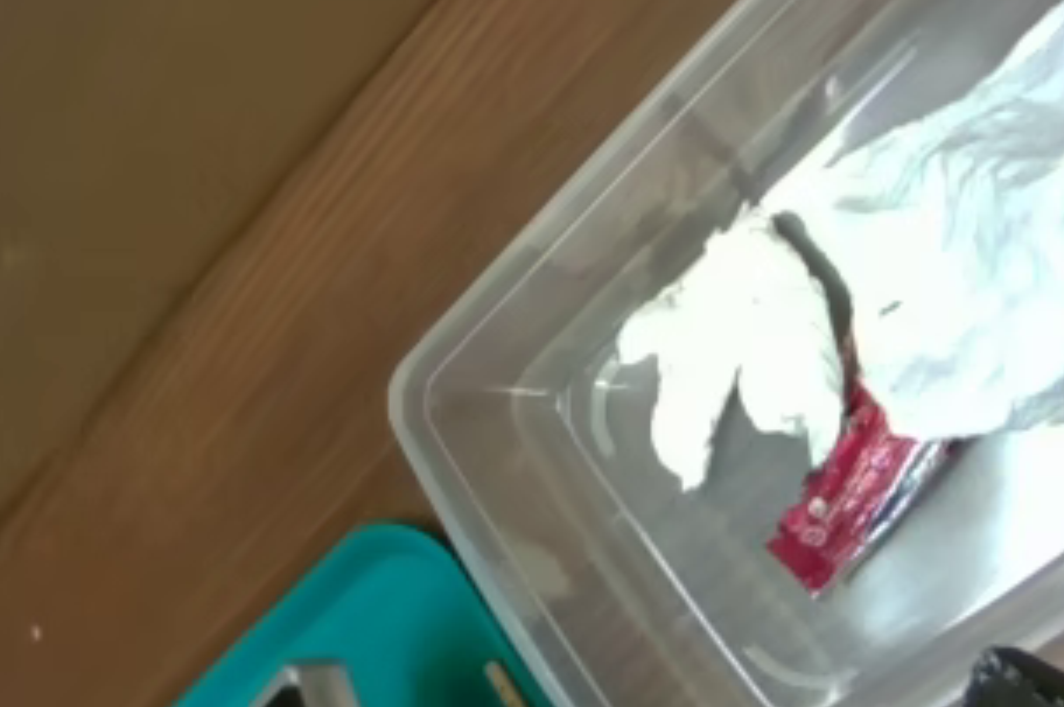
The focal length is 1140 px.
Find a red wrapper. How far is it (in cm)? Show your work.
Position in the image: (880, 467)
Endpoints: (799, 578), (893, 434)
Size in the image = sqrt((893 - 799)**2 + (578 - 434)**2) = 172 px
Real size ~ 5.7 cm
Distance from the camera = focal length * real size / size in the image = 1140 * 5.7 / 172 = 37.8 cm
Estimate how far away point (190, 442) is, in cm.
63.3
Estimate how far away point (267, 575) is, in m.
0.587
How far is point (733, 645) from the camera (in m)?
0.430
